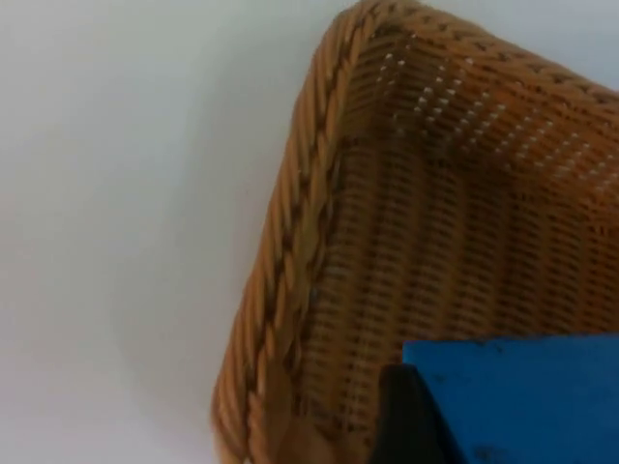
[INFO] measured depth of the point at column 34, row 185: 239 millimeters
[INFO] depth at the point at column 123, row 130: 255 millimeters
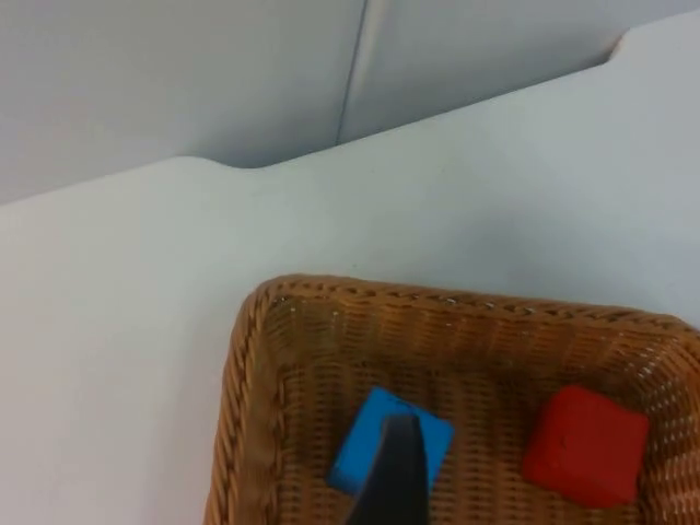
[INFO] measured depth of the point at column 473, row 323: 405 millimeters
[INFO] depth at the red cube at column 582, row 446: 372 millimeters
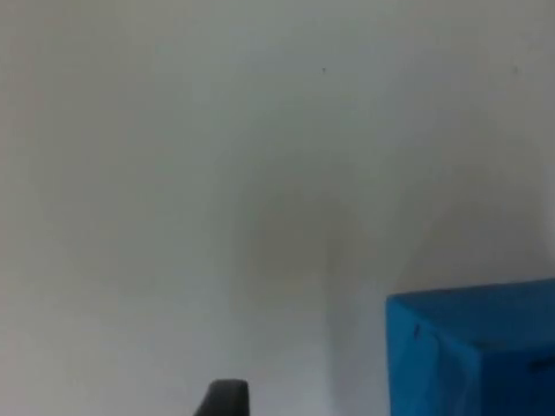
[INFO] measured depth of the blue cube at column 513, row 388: 127 millimeters
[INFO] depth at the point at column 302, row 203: 169 millimeters
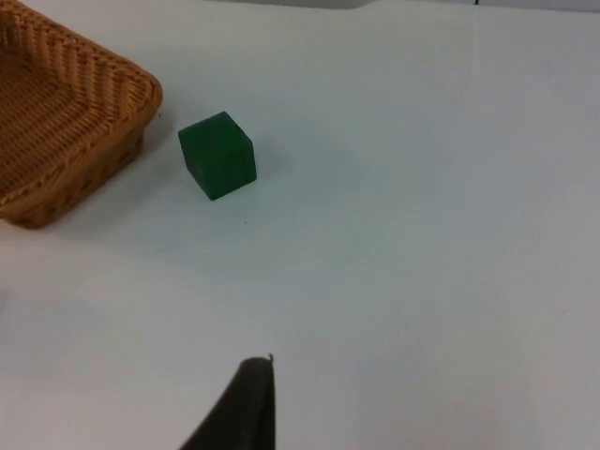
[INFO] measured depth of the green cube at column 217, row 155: 484 millimeters
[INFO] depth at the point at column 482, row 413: 399 millimeters
